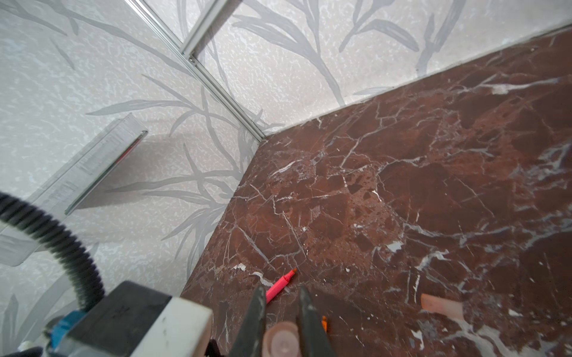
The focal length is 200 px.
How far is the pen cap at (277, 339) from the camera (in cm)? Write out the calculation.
Actual size ~ 1.1 cm
Opposite edges: (263, 339), (298, 339)
Size in pixels = 298 - 263 = 35 px
Depth = focal length * actual size / size in pixels = 200 * 1.1 / 35 = 6.3 cm
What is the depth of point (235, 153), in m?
0.823
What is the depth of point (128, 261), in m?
0.569
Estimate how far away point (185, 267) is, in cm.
66.7
